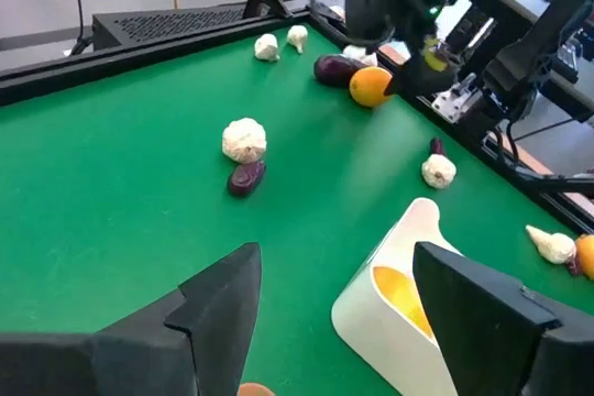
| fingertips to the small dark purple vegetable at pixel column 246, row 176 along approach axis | 24 cm |
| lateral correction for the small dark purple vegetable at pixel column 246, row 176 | left |
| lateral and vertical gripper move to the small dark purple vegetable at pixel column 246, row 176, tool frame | left: 7 cm, then down: 4 cm |
